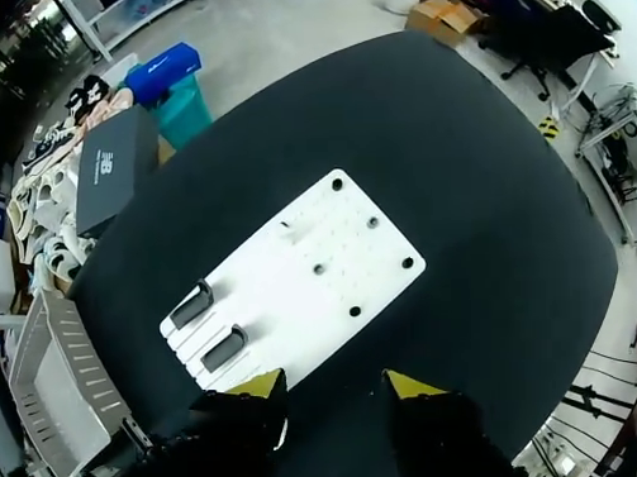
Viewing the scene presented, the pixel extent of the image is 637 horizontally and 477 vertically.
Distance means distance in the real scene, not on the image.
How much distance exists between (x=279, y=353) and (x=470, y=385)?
9.68 inches

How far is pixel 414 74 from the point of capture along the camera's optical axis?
0.370m

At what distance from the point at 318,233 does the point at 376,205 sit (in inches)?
3.10

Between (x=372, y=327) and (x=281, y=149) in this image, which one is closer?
(x=372, y=327)

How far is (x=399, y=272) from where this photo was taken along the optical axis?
28.9 centimetres

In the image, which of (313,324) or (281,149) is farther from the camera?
(281,149)

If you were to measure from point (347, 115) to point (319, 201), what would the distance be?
0.464 feet

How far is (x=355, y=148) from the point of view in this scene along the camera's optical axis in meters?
0.333

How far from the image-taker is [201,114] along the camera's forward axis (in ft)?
3.440

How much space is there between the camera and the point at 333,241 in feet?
0.978

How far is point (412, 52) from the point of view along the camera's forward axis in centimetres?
38.6

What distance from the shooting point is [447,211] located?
1.024ft

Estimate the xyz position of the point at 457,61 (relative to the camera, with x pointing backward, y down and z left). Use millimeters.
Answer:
(-385, -359, -258)

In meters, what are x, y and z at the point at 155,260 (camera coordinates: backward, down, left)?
(-0.308, 0.022, 0.218)

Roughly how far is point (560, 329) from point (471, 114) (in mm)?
377

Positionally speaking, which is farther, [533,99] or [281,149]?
[533,99]

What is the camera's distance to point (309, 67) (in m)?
0.374

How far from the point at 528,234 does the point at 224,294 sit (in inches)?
16.66

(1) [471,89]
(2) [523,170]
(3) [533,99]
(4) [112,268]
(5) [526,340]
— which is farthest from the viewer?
(3) [533,99]

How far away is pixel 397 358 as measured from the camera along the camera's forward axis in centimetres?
27.4

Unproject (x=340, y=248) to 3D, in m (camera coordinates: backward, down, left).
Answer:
(-0.296, 0.011, -0.024)

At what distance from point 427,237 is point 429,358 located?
0.147m

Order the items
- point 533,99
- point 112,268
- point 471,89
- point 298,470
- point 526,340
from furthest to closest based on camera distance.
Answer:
point 533,99, point 471,89, point 112,268, point 526,340, point 298,470
